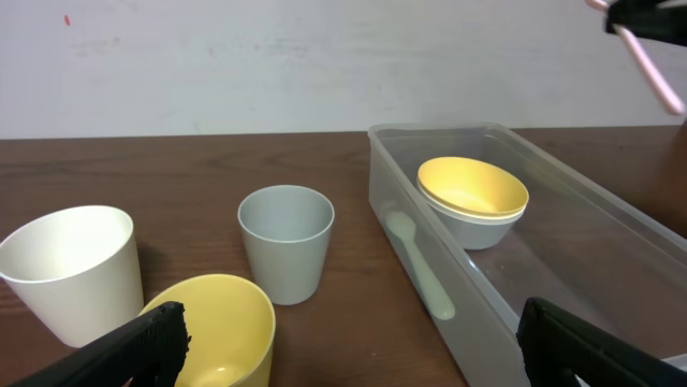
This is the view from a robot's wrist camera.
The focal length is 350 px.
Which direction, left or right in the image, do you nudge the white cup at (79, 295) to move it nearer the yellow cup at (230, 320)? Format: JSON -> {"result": "right"}
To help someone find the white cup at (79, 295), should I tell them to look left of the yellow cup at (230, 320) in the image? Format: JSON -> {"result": "yes"}
